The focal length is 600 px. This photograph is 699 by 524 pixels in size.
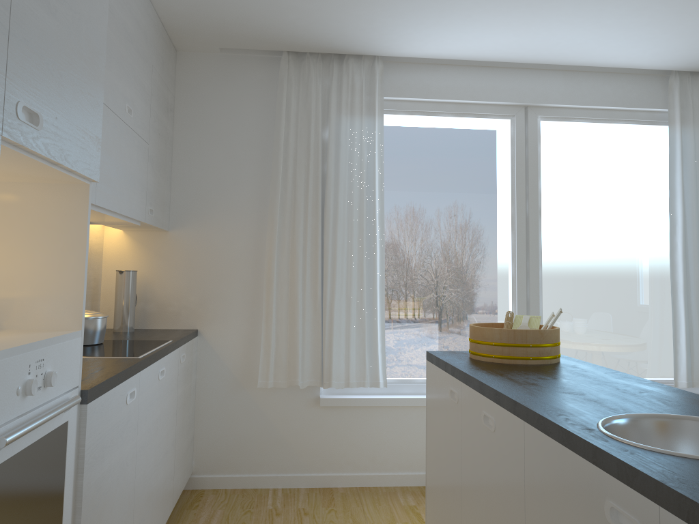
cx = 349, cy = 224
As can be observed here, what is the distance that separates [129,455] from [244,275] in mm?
1664

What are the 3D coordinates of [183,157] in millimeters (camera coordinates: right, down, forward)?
(-1045, -419, 3798)

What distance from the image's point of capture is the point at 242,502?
3.43m

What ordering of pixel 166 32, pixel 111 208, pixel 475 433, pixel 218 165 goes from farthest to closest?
pixel 218 165 > pixel 166 32 > pixel 111 208 > pixel 475 433

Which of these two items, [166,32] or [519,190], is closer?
[166,32]

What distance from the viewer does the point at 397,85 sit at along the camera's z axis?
3.97 meters

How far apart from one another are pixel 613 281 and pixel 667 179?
82 centimetres

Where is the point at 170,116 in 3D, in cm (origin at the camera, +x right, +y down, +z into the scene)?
(-110, -66, 371)

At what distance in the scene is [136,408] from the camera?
2285 millimetres

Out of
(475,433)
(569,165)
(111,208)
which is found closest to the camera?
(475,433)

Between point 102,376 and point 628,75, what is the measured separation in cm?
378

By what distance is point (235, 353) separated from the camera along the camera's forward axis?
3724 mm

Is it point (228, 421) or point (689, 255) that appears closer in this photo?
point (228, 421)

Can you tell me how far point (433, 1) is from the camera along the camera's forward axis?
3104 mm

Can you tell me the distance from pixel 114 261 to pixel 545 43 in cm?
293

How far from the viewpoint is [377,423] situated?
3.77m

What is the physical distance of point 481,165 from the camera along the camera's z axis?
4.07 meters

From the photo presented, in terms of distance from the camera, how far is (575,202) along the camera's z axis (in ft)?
13.5

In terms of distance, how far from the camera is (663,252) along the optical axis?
413cm

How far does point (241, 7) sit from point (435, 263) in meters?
1.97

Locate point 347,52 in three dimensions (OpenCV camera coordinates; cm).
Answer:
(-1, -109, 382)

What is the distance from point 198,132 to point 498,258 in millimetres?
2121

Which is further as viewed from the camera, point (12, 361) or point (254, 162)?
point (254, 162)
